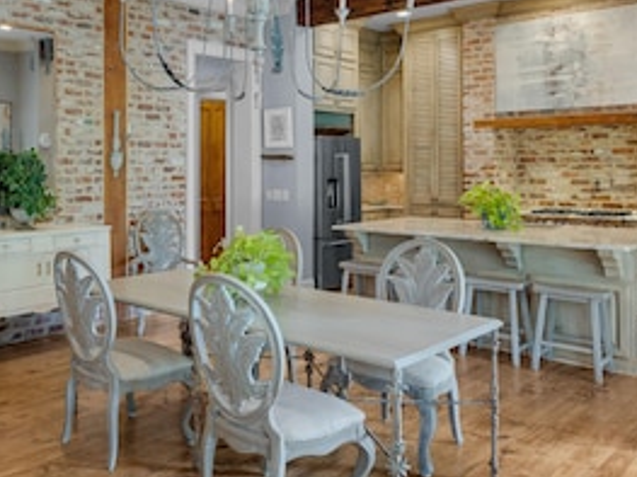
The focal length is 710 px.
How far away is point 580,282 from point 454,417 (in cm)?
181

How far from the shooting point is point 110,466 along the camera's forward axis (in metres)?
2.99

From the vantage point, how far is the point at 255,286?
123 inches

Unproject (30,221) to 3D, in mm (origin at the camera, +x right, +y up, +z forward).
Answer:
(-1892, 99, 4418)

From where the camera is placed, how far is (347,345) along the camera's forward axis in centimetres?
258

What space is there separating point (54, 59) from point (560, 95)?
4609 mm

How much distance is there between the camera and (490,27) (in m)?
7.31

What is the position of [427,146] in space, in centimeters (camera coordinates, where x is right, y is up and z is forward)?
(106, 99, 782)

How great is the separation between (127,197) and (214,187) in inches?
106

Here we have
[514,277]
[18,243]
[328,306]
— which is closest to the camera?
[328,306]

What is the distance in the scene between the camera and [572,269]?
199 inches

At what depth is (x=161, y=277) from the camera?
12.1ft

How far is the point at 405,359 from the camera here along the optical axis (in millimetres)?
2474

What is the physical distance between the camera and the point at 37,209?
4392 mm

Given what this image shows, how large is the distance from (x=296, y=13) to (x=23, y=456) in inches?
190

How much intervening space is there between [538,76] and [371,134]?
5.94ft

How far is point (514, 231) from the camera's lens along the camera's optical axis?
5263 mm

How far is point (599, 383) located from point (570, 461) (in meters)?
1.29

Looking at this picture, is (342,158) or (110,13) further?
(342,158)

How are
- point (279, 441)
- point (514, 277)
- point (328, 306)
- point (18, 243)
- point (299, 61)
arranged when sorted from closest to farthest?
point (279, 441) → point (328, 306) → point (18, 243) → point (514, 277) → point (299, 61)

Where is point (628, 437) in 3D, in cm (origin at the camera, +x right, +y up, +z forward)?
(138, -90, 390)

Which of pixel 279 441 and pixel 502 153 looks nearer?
pixel 279 441

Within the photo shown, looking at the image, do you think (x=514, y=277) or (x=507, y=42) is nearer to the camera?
(x=514, y=277)
